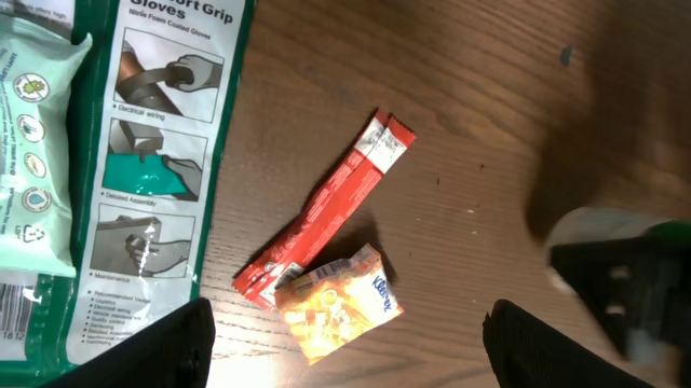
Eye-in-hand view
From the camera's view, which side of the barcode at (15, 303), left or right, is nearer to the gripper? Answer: right
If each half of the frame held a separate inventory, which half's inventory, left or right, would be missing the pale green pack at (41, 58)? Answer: right
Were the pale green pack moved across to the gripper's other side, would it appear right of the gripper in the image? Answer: yes
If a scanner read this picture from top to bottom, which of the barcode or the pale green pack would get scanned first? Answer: the pale green pack
